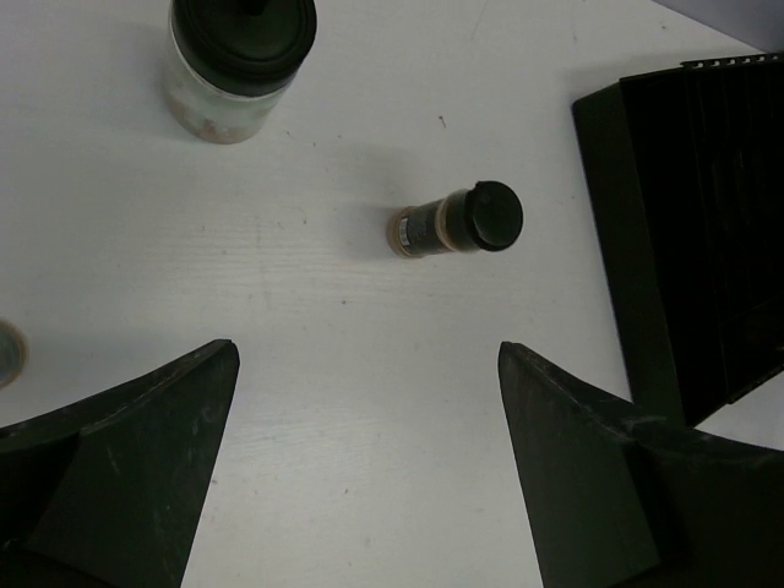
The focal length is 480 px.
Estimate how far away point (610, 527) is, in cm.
7.7
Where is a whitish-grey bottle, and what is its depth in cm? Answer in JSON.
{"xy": [240, 63], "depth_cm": 21.5}
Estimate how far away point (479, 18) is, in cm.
39.8
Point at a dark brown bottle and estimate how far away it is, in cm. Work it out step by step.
Location: (461, 221)
Edge pixels: (452, 193), (456, 251)
Span in pixels = sqrt((456 - 452)**2 + (251 - 193)**2) = 58 px
Physical span ~ 3.5 cm
Depth = focal length * physical span / span in pixels = 480 * 3.5 / 58 = 29.0 cm
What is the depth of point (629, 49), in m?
0.479
